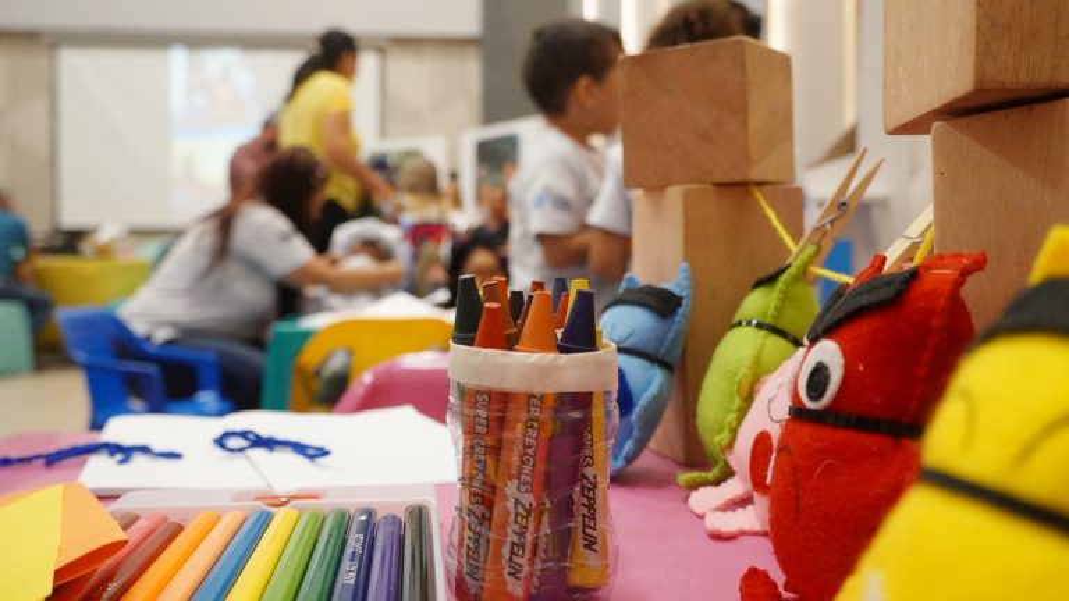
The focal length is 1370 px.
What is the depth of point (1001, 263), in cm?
40.4
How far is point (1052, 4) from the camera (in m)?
0.381
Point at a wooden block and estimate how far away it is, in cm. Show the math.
Position in the image: (716, 277)
Opposite edges: (674, 458), (724, 188)
Size in pixels = √((724 - 674)² + (458 - 188)²) = 275 px
True size ≈ 11.5 cm
Distance from the camera = focal length · true size / size in pixels = 1370 · 11.5 / 275 = 57.3 cm
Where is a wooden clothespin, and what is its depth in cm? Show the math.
Position in the image: (837, 210)
Opposite edges: (810, 276), (867, 149)
Size in pixels = √((867 - 810)² + (276 - 149)²) = 139 px
True size ≈ 5.3 cm
Distance from the camera = focal length · true size / size in pixels = 1370 · 5.3 / 139 = 52.2 cm
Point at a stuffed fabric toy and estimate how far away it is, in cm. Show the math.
Position in the image: (750, 359)
Opposite edges: (686, 487), (812, 245)
Size in pixels = √((812 - 686)² + (487 - 245)²) = 273 px
True size ≈ 10.2 cm
Distance from the camera = focal length · true size / size in pixels = 1370 · 10.2 / 273 = 51.2 cm
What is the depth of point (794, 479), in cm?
38.2
